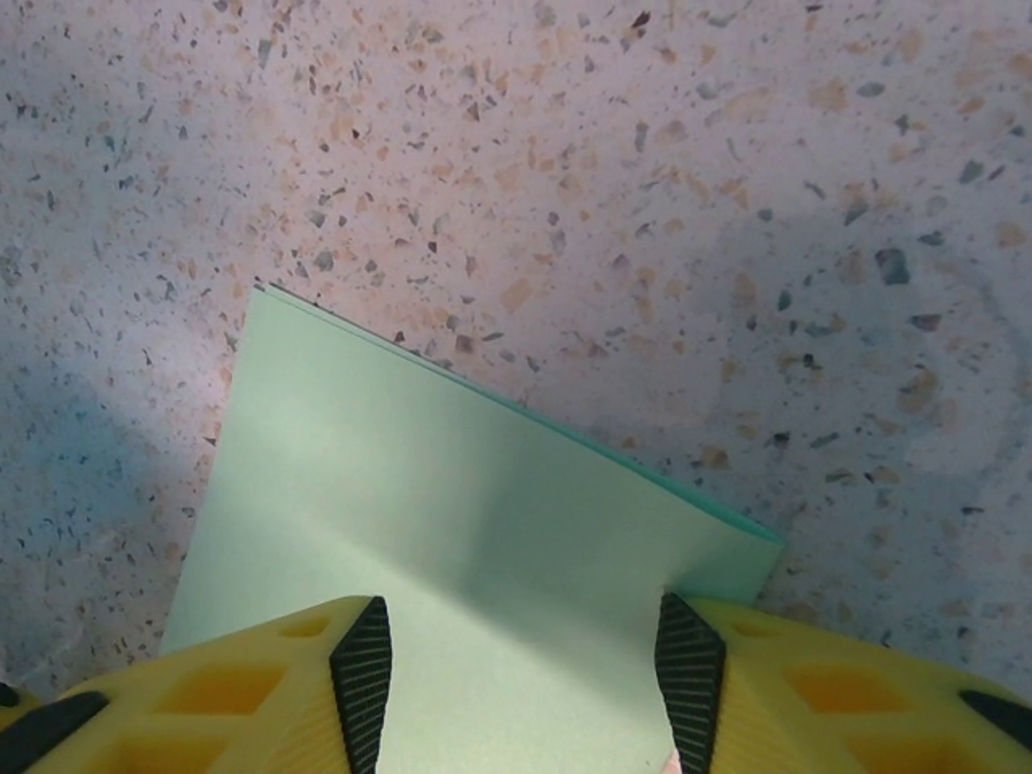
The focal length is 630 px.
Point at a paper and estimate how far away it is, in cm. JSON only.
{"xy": [521, 549], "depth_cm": 10.1}
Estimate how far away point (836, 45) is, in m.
0.075
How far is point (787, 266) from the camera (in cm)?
8.0
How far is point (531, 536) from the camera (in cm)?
10.0
